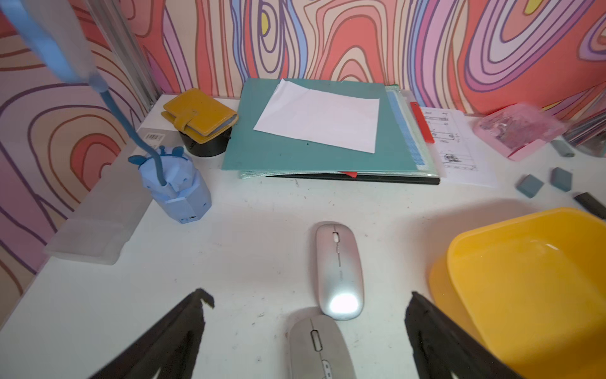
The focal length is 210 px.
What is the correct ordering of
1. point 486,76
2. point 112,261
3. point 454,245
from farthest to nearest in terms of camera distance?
point 486,76, point 112,261, point 454,245

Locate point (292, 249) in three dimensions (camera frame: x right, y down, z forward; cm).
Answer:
(-1.6, 8.2, 29.2)

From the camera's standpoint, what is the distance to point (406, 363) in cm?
22.9

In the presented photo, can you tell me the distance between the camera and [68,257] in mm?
250

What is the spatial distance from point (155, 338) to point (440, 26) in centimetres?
56.2

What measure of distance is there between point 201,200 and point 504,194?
0.49 m

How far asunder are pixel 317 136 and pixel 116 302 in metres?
0.34

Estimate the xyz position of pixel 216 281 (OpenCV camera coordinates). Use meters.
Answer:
(-0.108, 0.111, 0.263)

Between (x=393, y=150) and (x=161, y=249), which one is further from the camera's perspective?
(x=393, y=150)

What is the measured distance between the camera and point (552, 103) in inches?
20.03

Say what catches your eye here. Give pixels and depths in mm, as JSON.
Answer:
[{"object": "silver mouse", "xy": [339, 269], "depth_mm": 257}, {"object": "grey mouse", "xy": [316, 347], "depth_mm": 207}, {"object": "white table", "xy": [261, 230], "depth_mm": 304}]

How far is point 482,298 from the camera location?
0.877 feet

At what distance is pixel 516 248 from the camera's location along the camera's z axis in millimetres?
309

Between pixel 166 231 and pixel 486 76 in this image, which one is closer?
pixel 166 231

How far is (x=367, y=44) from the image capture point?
424 mm

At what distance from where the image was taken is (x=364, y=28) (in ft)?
1.33

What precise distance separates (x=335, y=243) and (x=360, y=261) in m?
0.05

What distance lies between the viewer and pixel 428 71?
1.510 feet
